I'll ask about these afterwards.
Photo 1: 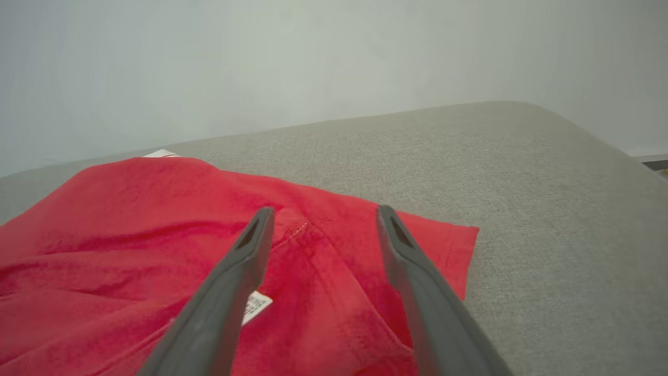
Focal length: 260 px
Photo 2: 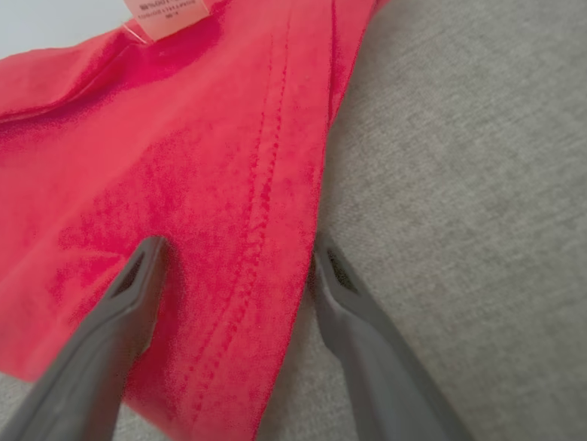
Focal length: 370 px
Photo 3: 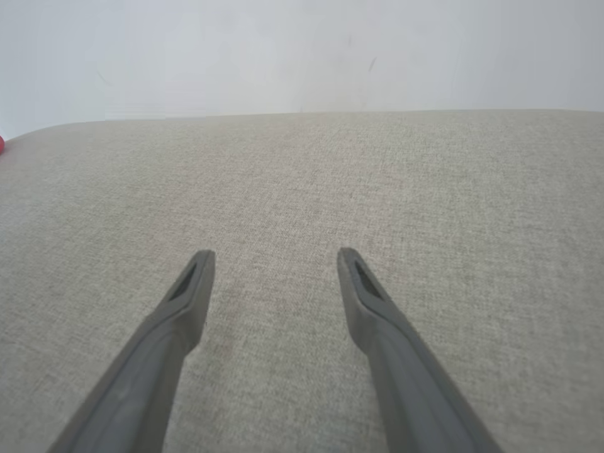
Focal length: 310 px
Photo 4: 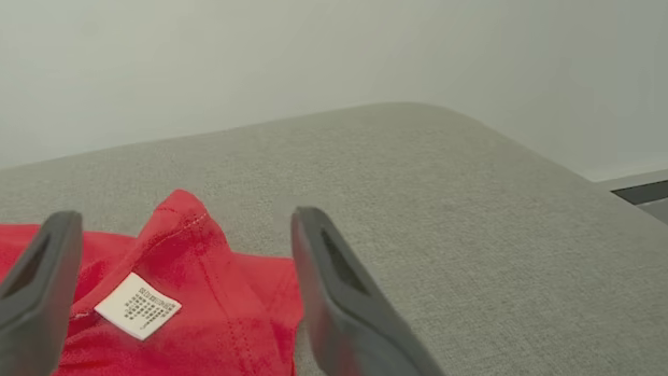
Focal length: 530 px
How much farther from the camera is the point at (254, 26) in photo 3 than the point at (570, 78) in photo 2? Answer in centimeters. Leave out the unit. 36.9
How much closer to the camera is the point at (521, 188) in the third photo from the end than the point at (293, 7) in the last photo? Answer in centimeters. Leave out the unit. 57.3
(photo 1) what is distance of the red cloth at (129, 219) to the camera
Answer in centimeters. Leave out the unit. 18.6
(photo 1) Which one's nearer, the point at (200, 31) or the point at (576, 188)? point at (576, 188)
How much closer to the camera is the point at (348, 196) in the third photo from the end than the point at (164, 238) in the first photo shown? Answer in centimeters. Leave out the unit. 8.5
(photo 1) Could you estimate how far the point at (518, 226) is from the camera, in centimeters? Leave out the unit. 18.4
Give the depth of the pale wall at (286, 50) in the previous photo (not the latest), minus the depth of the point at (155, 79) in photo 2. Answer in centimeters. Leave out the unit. 32.9
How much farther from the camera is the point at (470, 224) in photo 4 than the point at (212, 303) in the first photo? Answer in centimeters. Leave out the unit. 29.0
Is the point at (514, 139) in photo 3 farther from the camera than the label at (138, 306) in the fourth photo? No.
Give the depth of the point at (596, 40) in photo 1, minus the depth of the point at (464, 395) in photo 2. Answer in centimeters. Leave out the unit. 40.1
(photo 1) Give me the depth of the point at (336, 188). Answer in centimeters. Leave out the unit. 22.9
